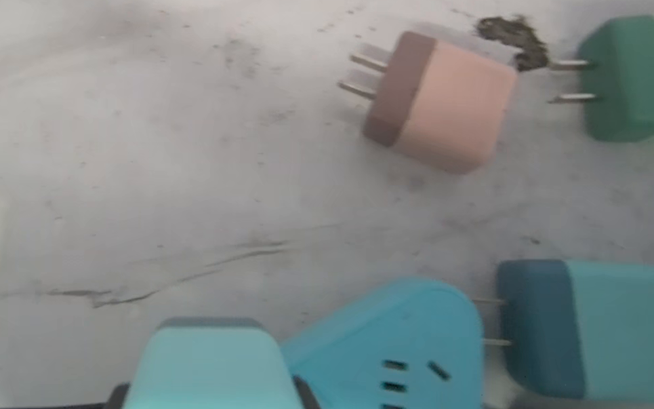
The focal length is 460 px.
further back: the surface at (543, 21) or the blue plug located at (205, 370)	the surface at (543, 21)
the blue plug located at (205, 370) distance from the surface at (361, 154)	6.1 inches
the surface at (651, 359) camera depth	7.3 inches
